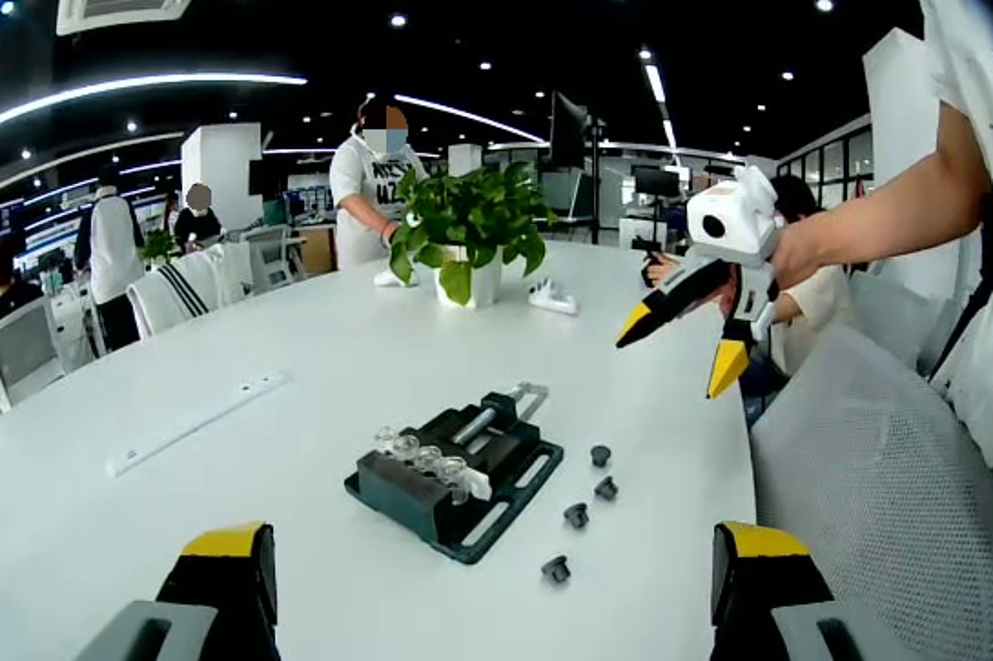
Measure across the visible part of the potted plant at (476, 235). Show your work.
True size ≈ 29.4 cm
Edge pixels: (394, 235), (540, 235)
Size in pixels = 540 - 394 = 146 px
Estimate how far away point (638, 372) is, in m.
0.509
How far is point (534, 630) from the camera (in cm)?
18.9
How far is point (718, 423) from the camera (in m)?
0.384
